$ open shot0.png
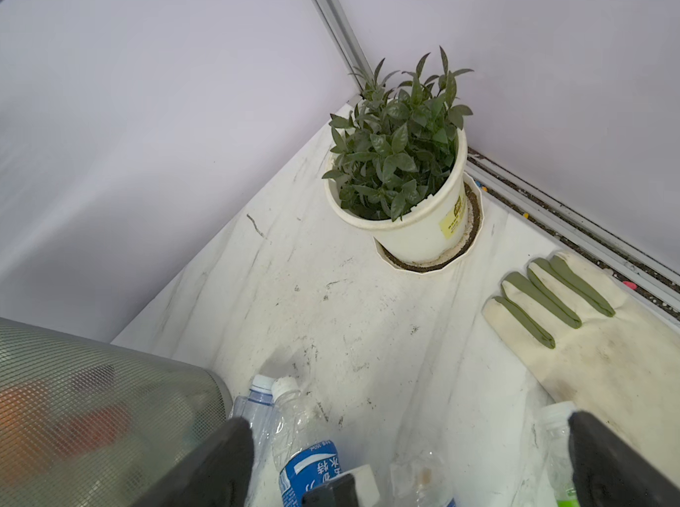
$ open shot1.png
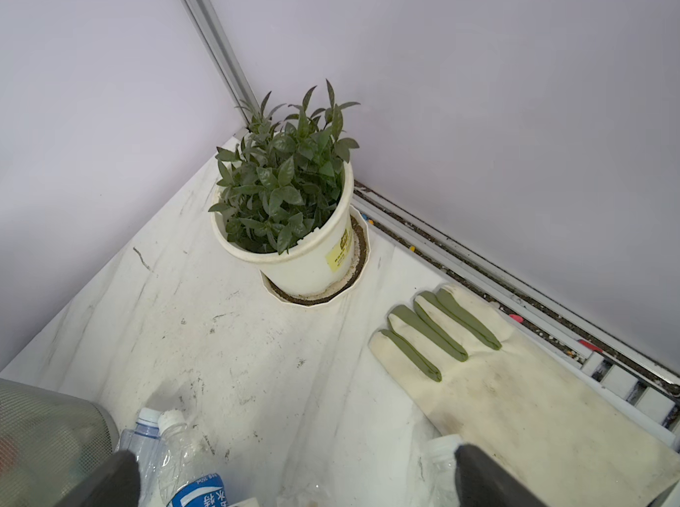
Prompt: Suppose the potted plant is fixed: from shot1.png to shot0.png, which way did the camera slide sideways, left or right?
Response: Left

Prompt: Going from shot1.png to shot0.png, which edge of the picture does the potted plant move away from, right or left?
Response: Left

